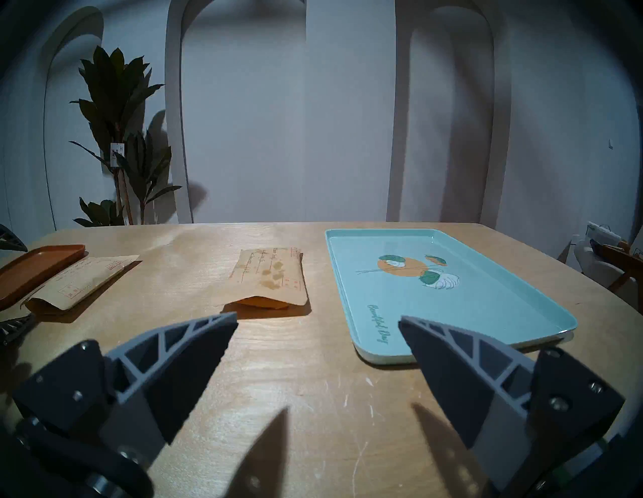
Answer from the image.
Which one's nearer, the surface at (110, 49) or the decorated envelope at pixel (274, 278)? the decorated envelope at pixel (274, 278)
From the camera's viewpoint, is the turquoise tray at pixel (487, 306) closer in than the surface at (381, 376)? no
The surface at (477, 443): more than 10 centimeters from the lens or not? no
